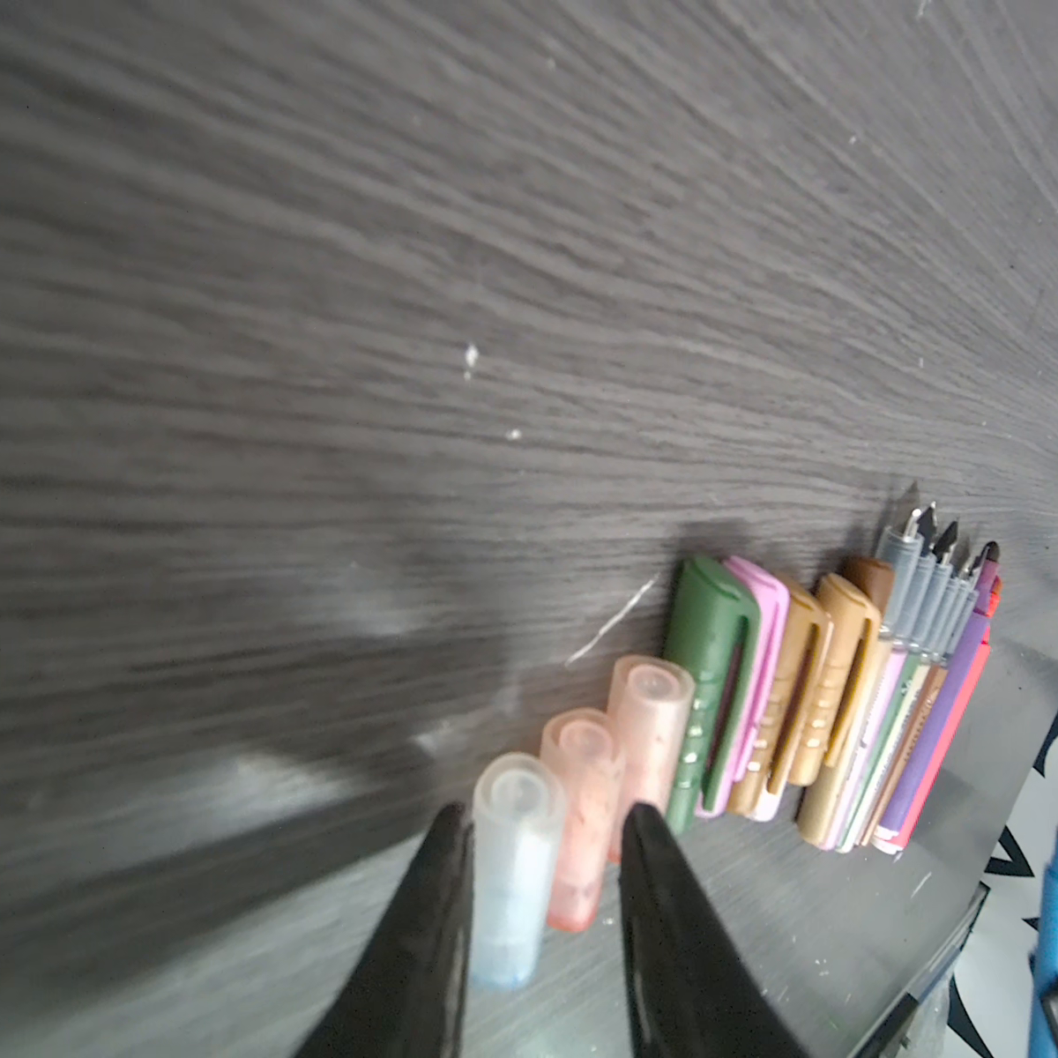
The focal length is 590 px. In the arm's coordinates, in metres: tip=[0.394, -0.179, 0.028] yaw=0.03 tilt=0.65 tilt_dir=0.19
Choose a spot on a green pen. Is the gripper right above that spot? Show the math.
Green pen: pixel (713, 614)
Spot straight below the gripper: (538, 845)
Error right in the picture ≈ 0.045 m
Error up in the picture ≈ 0.022 m
Picture right, in the arm's axes = (cos(yaw), sin(yaw)) = (cos(0.03), sin(0.03)) = (1.000, 0.030)
Picture up, in the arm's axes = (-sin(yaw), cos(yaw)) = (-0.030, 1.000)
Move = error right × picture right + error up × picture up = 0.045 × (1.000, 0.030) + 0.022 × (-0.030, 1.000) = (0.044, 0.023) m
Target = tip + move = (0.394, -0.179) + (0.044, 0.023) = (0.438, -0.156) m
Length of the move = √(0.044² + 0.023²) = 0.050 m
Lined up (within 0.02 m)? 0.050 ≥ 0.02, so no
